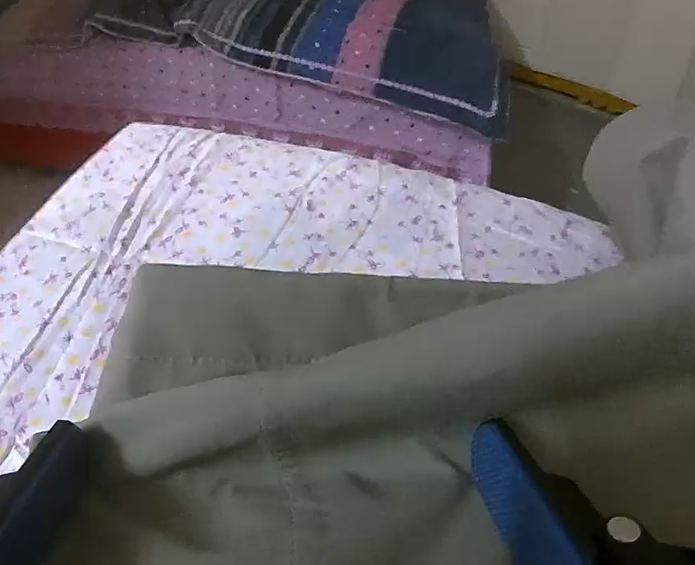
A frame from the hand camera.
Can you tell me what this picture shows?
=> A plain grey-green cloth is spread in front of the gripper on top of a white floral sheet, with a pink dotted cloth and a striped dark blue cloth behind.
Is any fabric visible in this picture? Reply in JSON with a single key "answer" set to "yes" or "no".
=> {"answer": "yes"}
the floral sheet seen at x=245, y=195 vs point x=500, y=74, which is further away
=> point x=500, y=74
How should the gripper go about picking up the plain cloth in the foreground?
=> Pinch it gently by an edge or fold and lift slowly so it doesn't drag the fabric underneath.
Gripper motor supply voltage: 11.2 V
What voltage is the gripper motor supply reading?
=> It reads 11.2 V.
